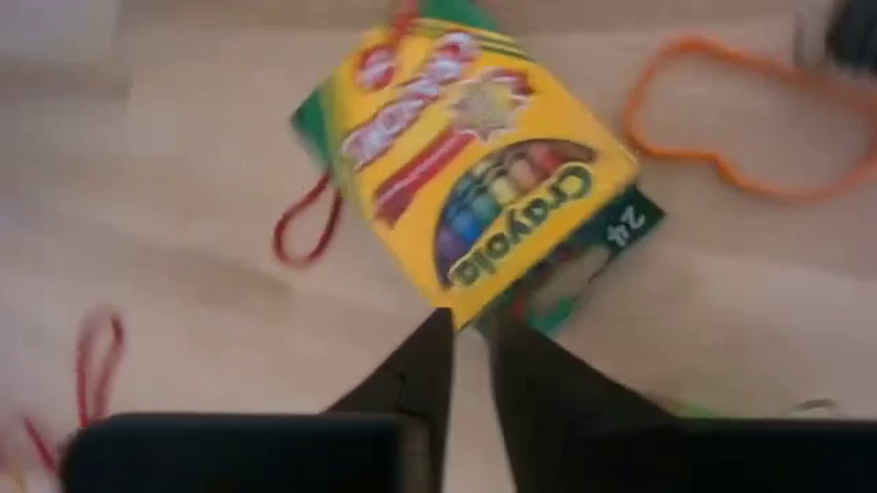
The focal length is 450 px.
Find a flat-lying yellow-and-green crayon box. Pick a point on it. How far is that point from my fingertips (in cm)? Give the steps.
Where the fingertips would meet: at (478, 325), depth ≈ 10.9 cm
Flat-lying yellow-and-green crayon box: at (480, 166), depth ≈ 12.7 cm
Ahead = object depth - fingertip depth = 12.7 - 10.9 = 1.8 cm
Right of the fingertips ≈ 0.2 cm
Down from the fingertips ≈ -4.2 cm
Total distance = √(ahead² + right² + down²) = √(1.8² + 0.2² + (-4.2)²) = 4.6 cm
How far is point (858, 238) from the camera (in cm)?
12.1
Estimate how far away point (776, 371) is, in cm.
12.6
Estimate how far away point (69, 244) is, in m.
0.250
